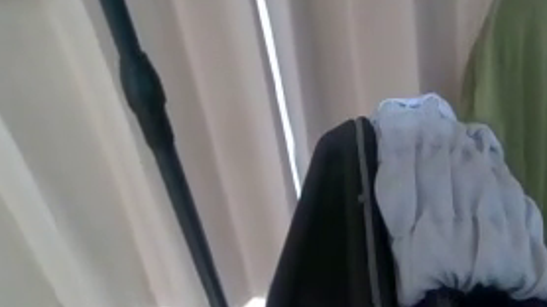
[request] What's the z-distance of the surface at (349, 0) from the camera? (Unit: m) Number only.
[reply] 0.767
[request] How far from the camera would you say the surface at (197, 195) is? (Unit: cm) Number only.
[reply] 98.1
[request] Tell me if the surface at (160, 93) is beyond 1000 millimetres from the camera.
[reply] nope
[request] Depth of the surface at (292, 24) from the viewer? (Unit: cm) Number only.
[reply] 77.3
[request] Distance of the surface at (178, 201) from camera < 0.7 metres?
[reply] yep
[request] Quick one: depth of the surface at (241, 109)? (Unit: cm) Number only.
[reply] 86.5
